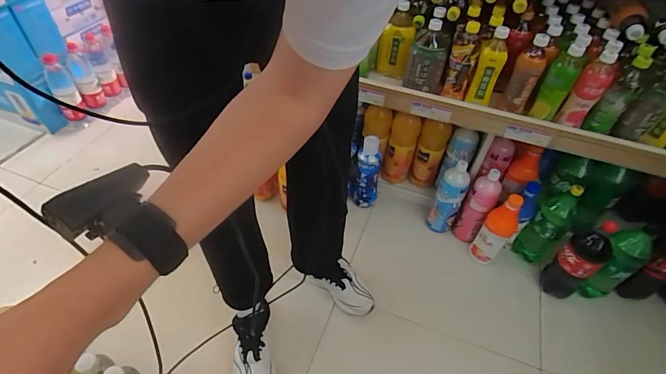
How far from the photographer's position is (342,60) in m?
0.278

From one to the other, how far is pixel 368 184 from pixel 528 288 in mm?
636

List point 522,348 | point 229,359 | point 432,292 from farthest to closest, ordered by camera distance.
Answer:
point 432,292, point 522,348, point 229,359

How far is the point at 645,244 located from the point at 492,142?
19.12 inches

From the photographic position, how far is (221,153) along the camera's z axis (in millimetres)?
302

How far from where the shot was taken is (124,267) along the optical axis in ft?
0.820

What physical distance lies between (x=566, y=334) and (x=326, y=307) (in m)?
0.706

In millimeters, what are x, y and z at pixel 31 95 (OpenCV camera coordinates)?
(-1218, -369, 1511)

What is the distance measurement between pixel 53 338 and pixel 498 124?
1017mm

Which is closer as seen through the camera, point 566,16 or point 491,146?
point 566,16

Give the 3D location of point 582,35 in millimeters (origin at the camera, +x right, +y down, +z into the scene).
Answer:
(619, -377, 928)

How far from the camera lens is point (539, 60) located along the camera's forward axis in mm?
896

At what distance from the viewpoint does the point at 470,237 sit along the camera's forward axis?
1256 millimetres

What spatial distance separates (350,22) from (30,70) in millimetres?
1633

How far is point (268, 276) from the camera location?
960 millimetres

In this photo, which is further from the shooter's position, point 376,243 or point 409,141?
point 376,243

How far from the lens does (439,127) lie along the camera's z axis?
3.968ft

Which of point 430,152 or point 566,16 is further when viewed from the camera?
point 430,152

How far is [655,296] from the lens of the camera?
1.208 m

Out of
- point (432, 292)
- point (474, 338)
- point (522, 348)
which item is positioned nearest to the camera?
point (522, 348)

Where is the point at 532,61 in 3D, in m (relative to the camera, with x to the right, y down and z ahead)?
(0.489, -0.307, 0.916)

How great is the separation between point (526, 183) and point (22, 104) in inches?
75.08

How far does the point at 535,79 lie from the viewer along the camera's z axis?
0.925 m
